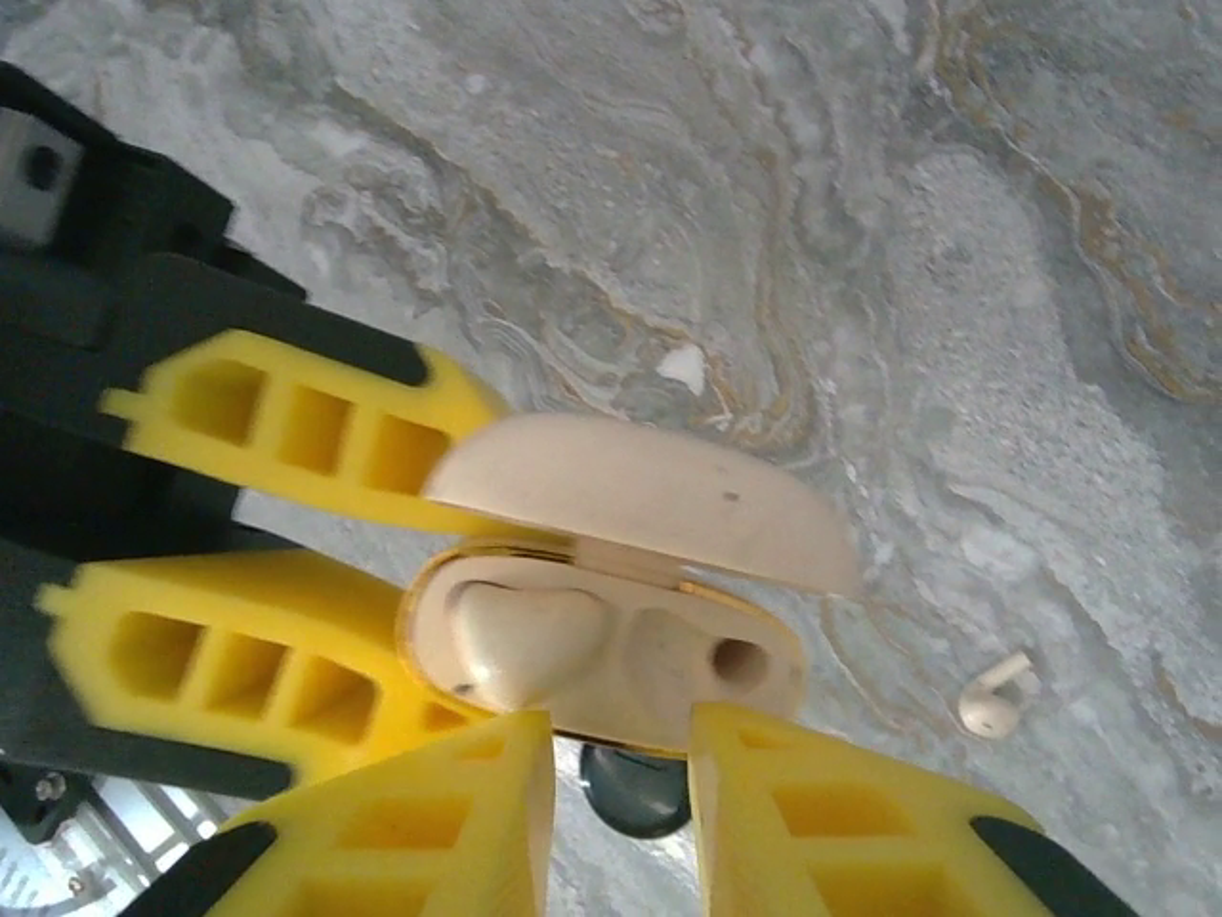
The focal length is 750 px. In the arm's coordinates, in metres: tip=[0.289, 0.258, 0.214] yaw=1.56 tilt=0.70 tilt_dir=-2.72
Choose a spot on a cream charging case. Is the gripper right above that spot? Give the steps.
Cream charging case: at (583, 625)
Spot straight below the gripper: (626, 739)
Error right in the picture ≈ -0.003 m
Error up in the picture ≈ 0.015 m
Picture right, in the arm's axes = (cos(yaw), sin(yaw)) = (cos(1.56), sin(1.56)) = (0.011, 1.000)
Picture up, in the arm's axes = (-sin(yaw), cos(yaw)) = (-1.000, 0.011)
Move = error right × picture right + error up × picture up = -0.003 × (0.011, 1.000) + 0.015 × (-1.000, 0.011) = (-0.015, -0.003) m
New position = tip + move = (0.289, 0.258) + (-0.015, -0.003) = (0.274, 0.255) m
Distance to move = √((-0.015)² + (-0.003)²) = 0.015 m
Lined up (within 0.02 m)? 0.015 < 0.02, so yes
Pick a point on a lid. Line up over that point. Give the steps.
Lid: at (669, 497)
Spot straight below the gripper: (626, 739)
Error right in the picture ≈ 0.011 m
Error up in the picture ≈ 0.029 m
Picture right, in the arm's axes = (cos(yaw), sin(yaw)) = (cos(1.56), sin(1.56)) = (0.011, 1.000)
Picture up, in the arm's axes = (-sin(yaw), cos(yaw)) = (-1.000, 0.011)
Move = error right × picture right + error up × picture up = 0.011 × (0.011, 1.000) + 0.029 × (-1.000, 0.011) = (-0.029, 0.011) m
New position = tip + move = (0.289, 0.258) + (-0.029, 0.011) = (0.260, 0.269) m
Distance to move = √((-0.029)² + 0.011²) = 0.031 m
Already lined up (within 0.02 m)? 0.031 ≥ 0.02, so no
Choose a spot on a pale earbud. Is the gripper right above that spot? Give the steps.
Pale earbud: at (986, 715)
Spot straight below the gripper: (626, 739)
Error right in the picture ≈ 0.060 m
Error up in the picture ≈ -0.022 m (measured parallel to the ground, though from here the point appears above the landing spot)
Picture right, in the arm's axes = (cos(yaw), sin(yaw)) = (cos(1.56), sin(1.56)) = (0.011, 1.000)
Picture up, in the arm's axes = (-sin(yaw), cos(yaw)) = (-1.000, 0.011)
Move = error right × picture right + error up × picture up = 0.060 × (0.011, 1.000) + (-0.022) × (-1.000, 0.011) = (0.023, 0.060) m
New position = tip + move = (0.289, 0.258) + (0.023, 0.060) = (0.312, 0.318) m
Distance to move = √(0.023² + 0.060²) = 0.064 m
Lined up (within 0.02 m)? 0.064 ≥ 0.02, so no
